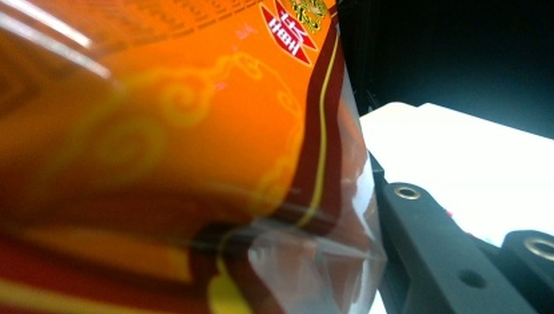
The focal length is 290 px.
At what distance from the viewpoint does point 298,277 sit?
0.060 m

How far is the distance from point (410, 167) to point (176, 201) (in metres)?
0.462

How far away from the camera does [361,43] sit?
1.405m

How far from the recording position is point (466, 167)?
1.440 ft

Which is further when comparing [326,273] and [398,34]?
[398,34]

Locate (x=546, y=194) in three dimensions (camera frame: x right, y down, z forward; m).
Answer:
(0.357, 0.050, 0.382)

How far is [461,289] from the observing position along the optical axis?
1.88 inches

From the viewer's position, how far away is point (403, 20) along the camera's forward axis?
1.251 meters

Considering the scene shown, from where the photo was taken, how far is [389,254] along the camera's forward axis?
2.82 inches

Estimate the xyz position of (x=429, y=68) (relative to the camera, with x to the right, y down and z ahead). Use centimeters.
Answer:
(63.8, -37.0, 120.9)

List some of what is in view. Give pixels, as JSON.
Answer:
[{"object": "bag", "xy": [195, 144]}]

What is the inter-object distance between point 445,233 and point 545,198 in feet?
1.463

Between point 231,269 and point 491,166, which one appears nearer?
point 231,269

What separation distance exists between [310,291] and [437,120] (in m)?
0.597

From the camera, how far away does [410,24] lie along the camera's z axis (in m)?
1.229

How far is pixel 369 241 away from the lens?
6.7cm

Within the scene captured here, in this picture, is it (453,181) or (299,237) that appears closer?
(299,237)
